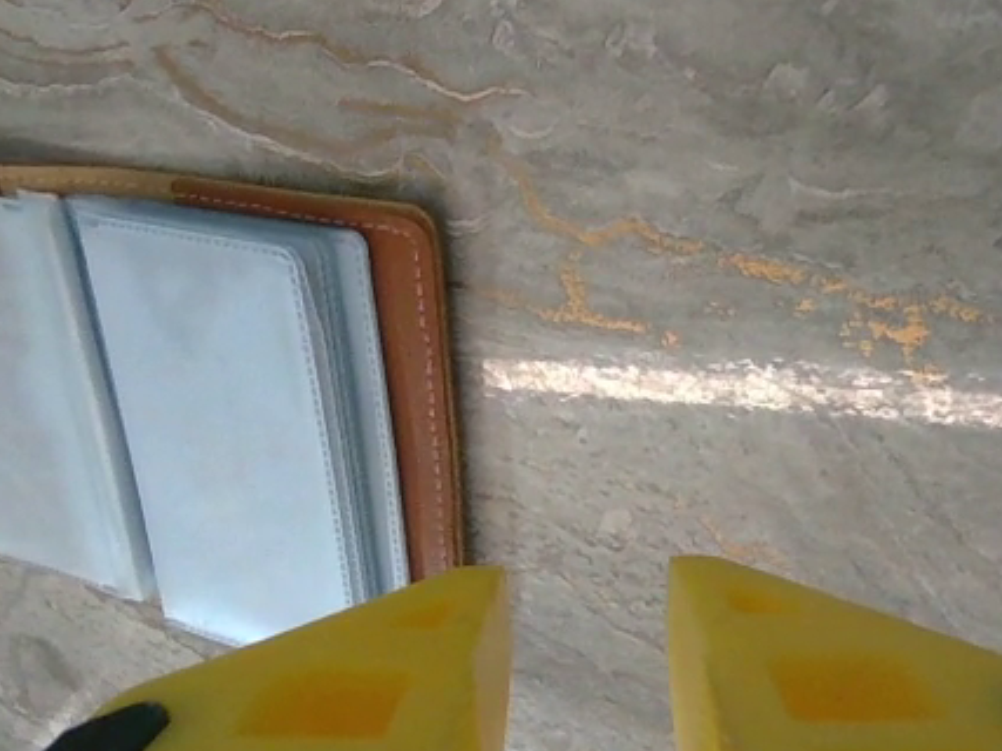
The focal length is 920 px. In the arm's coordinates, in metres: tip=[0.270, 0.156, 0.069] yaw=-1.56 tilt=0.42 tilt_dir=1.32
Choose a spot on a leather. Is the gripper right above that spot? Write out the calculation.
Leather: pixel (400, 233)
Where the gripper would land: (730, 370)
Error right in the picture ≈ -0.054 m
Error up in the picture ≈ 0.020 m
Picture right, in the arm's axes = (cos(yaw), sin(yaw)) = (cos(-1.56), sin(-1.56)) = (0.011, -1.000)
Picture up, in the arm's axes = (-sin(yaw), cos(yaw)) = (1.000, 0.011)
Move = error right × picture right + error up × picture up = -0.054 × (0.011, -1.000) + 0.020 × (1.000, 0.011) = (0.019, 0.054) m
Goal = tip + move = (0.270, 0.156) + (0.019, 0.054) = (0.289, 0.210) m
Length of the move = √(0.019² + 0.054²) = 0.057 m
Lined up (within 0.02 m)? 0.057 ≥ 0.02, so no
